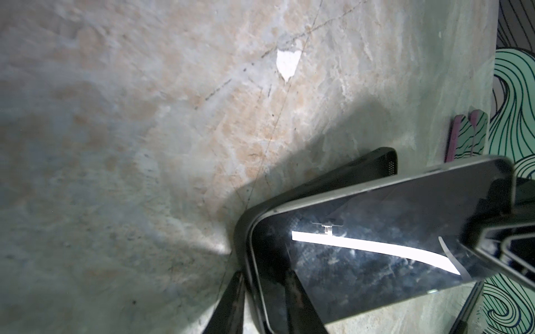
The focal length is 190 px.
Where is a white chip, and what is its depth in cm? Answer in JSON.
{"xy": [286, 63], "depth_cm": 10.6}
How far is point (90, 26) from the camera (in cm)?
6.3
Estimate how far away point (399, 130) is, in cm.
18.5
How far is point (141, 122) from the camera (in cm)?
7.2
